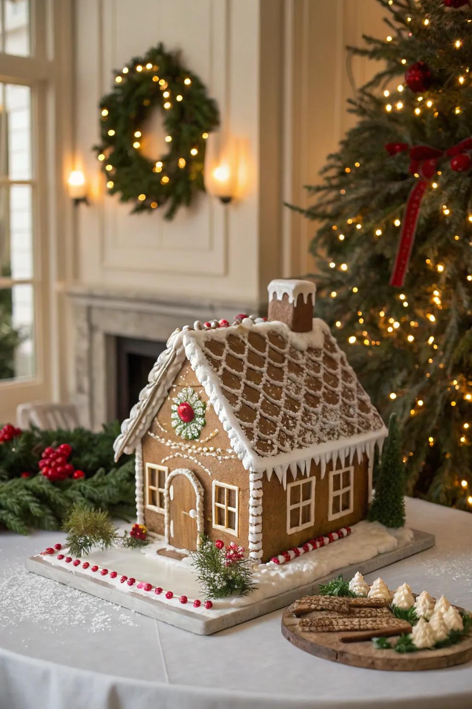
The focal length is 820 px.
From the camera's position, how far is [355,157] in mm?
3506

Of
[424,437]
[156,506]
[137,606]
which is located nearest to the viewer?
[137,606]

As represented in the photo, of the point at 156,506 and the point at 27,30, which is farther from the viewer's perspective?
the point at 27,30

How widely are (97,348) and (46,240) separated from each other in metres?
0.85

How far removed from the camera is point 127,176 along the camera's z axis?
4953mm

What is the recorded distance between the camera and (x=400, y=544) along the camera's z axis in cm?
233

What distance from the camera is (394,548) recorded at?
2301 mm

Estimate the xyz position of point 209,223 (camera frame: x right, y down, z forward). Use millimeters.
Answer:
(-147, -738, 4641)

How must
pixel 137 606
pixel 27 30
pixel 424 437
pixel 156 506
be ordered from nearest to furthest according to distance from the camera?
pixel 137 606
pixel 156 506
pixel 424 437
pixel 27 30

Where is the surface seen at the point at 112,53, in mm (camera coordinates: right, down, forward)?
(-778, -1887, 5184)

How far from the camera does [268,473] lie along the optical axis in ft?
6.70

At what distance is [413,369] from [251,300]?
1.25 m

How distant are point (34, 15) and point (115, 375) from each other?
8.02 feet

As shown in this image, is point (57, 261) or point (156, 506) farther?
point (57, 261)

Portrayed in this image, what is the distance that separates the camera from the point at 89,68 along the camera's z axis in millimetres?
5391

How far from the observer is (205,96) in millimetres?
4555

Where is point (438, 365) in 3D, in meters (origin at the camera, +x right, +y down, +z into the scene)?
(0.78, 0.04, 3.17)

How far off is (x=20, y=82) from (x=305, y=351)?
3907mm

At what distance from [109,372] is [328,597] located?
12.6 feet

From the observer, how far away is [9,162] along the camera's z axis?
5.49 meters

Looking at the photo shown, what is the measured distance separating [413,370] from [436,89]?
3.57 ft

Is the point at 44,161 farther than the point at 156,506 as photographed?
Yes

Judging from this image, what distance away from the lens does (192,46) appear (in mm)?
4621
